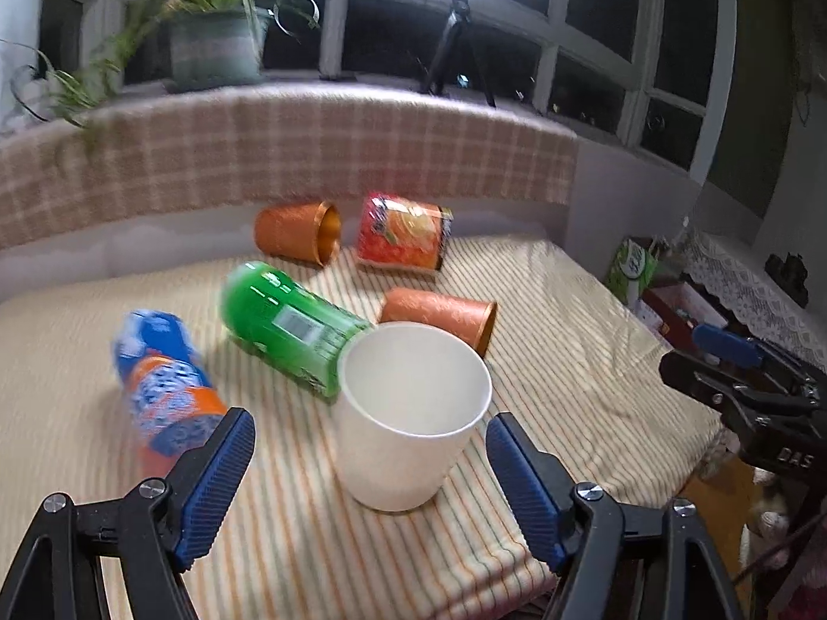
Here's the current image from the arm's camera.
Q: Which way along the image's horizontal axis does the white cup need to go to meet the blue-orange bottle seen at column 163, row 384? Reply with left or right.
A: left
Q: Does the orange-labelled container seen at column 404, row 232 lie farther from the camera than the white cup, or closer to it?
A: farther
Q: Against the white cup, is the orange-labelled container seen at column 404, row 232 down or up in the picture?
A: up
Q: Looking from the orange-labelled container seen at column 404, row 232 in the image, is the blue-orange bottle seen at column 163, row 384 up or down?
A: down
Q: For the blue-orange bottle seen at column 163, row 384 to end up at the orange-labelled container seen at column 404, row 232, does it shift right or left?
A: right
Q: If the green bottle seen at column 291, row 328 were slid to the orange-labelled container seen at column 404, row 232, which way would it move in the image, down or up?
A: up
